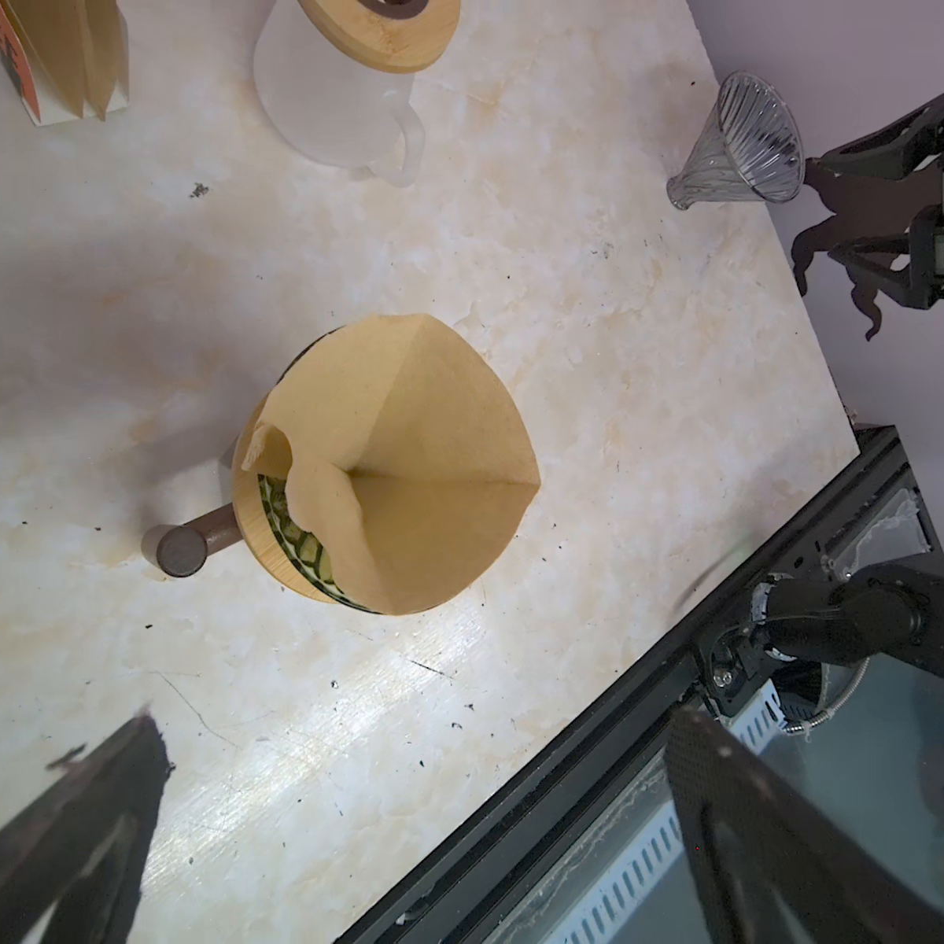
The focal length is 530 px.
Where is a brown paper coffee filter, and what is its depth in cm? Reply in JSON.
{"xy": [418, 466], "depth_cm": 22.6}
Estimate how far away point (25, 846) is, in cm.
6.4
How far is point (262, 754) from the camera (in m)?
0.299
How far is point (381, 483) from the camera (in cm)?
23.8
